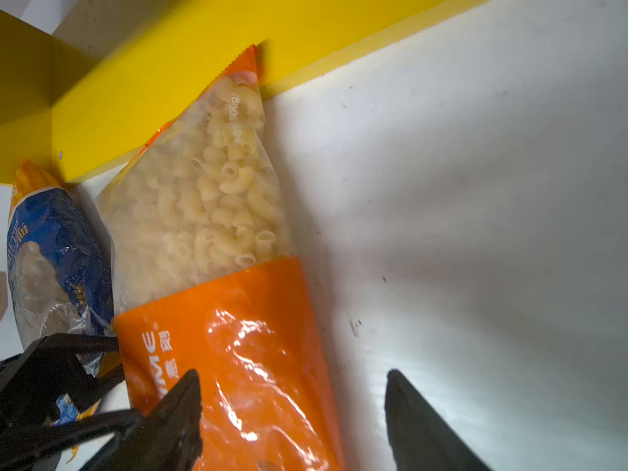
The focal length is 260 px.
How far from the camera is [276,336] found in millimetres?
126

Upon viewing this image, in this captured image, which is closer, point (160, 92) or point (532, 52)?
point (532, 52)

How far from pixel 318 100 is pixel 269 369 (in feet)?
0.461

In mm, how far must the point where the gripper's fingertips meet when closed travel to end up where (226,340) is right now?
53

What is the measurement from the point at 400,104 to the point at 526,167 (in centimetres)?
6.0

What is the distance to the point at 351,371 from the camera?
0.484ft

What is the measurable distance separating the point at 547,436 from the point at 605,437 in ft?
0.054

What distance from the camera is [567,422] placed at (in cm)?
10.9

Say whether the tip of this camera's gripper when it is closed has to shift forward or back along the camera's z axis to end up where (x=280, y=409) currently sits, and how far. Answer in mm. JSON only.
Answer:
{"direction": "forward", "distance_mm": 30}

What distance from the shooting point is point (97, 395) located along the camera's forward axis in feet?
0.699

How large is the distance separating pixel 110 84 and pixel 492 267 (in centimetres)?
35.1

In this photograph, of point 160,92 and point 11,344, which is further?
point 11,344

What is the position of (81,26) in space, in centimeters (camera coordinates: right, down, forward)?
(-27.1, -22.8, 28.4)

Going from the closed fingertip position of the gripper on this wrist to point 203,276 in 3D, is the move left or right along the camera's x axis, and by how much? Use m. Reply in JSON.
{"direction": "left", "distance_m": 0.052}

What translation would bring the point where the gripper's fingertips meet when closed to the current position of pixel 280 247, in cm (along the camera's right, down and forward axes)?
(-1.0, -4.3, 4.2)

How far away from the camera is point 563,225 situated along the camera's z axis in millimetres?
110

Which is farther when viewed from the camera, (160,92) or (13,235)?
(13,235)

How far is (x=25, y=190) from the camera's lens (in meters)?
0.276

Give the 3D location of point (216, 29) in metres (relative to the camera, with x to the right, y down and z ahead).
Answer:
(-0.071, -0.138, 0.182)

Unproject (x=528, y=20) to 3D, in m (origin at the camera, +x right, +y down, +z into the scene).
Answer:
(0.087, -0.083, 0.114)

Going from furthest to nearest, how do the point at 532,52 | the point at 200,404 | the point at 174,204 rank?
the point at 174,204 → the point at 532,52 → the point at 200,404

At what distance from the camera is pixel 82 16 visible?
0.934 feet

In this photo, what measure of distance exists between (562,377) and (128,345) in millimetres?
238

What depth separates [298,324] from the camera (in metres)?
0.131

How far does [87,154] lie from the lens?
275mm

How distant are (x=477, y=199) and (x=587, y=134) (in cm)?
4.0

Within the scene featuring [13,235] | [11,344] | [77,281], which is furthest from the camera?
[11,344]
